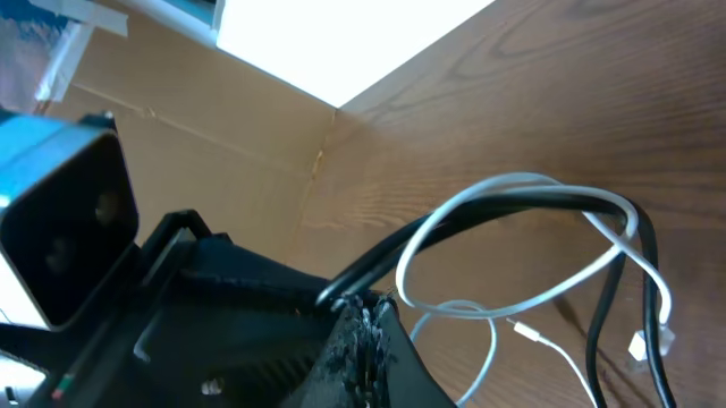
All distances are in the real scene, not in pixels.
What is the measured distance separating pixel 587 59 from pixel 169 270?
1.313ft

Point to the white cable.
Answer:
[533,255]

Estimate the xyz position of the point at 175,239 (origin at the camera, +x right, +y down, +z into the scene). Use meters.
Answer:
(-0.077, 0.016, 0.154)

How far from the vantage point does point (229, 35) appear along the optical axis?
2.835 ft

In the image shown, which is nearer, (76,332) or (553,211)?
(76,332)

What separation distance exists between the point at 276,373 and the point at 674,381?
0.239 meters

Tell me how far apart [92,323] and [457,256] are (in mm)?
355

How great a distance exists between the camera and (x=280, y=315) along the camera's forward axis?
12.0 cm

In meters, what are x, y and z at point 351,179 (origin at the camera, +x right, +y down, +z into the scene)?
(-0.018, -0.046, 0.769)

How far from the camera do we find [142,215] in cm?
82.2

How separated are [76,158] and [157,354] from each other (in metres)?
0.059

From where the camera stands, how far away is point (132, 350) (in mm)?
107

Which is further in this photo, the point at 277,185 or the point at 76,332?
the point at 277,185

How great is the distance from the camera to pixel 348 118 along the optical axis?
0.929m

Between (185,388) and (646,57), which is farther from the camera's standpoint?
(646,57)

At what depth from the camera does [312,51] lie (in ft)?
2.679

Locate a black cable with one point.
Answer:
(481, 210)

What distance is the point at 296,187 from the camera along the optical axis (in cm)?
98.1

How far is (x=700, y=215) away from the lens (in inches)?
9.23
